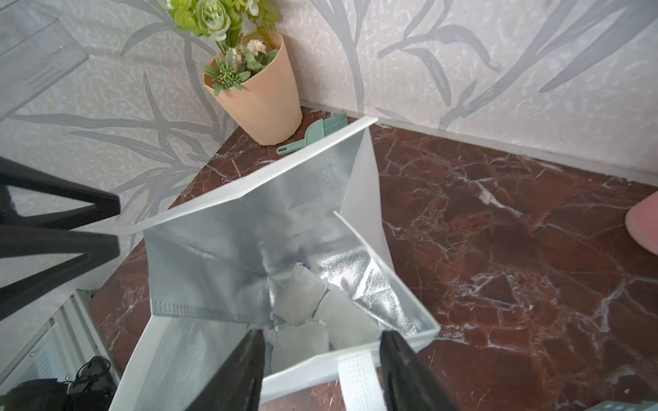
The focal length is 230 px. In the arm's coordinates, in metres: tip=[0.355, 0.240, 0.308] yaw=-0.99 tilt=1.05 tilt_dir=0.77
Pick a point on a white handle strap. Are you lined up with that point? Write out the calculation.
White handle strap: pixel (359, 380)
Where the gripper would land, going straight down: (349, 346)
Offset right in the picture ≈ 0.006 m
Offset up in the picture ≈ -0.015 m
Picture right, in the arm's axes = (cos(yaw), sin(yaw)) = (cos(-0.99), sin(-0.99)) = (0.549, -0.836)
Picture up, in the arm's axes = (-sin(yaw), cos(yaw)) = (0.836, 0.549)
Move = offset right · picture right + offset up · picture up = 0.006 · (0.549, -0.836) + (-0.015) · (0.836, 0.549) = (-0.009, -0.013) m
Goal = tip + move = (0.355, 0.240) + (-0.009, -0.013) = (0.346, 0.227) m
Length of the move = √((-0.009)² + (-0.013)²) = 0.016 m
Lined up (within 0.02 m)? 0.016 < 0.02, so yes
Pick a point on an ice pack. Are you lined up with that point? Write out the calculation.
Ice pack: pixel (302, 299)
Where the gripper would land, going straight down: (349, 346)
Offset right in the picture ≈ -0.120 m
Offset up in the picture ≈ 0.075 m
Picture right, in the arm's axes = (cos(yaw), sin(yaw)) = (cos(-0.99), sin(-0.99)) = (0.549, -0.836)
Picture up, in the arm's axes = (-sin(yaw), cos(yaw)) = (0.836, 0.549)
Move = offset right · picture right + offset up · picture up = -0.120 · (0.549, -0.836) + 0.075 · (0.836, 0.549) = (-0.003, 0.141) m
Goal = tip + move = (0.355, 0.240) + (-0.003, 0.141) = (0.352, 0.381) m
Length of the move = √((-0.003)² + 0.141²) = 0.141 m
Lined up (within 0.02 m)? 0.141 ≥ 0.02, so no
